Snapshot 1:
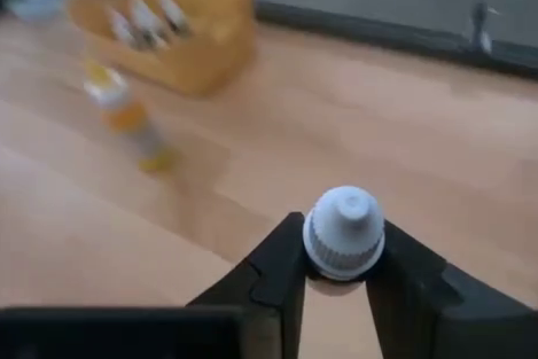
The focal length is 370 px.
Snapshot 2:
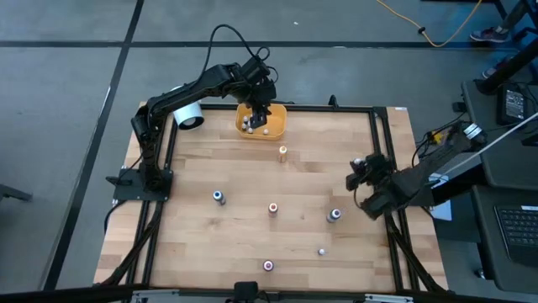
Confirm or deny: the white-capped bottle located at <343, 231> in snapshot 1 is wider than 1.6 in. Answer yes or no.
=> no
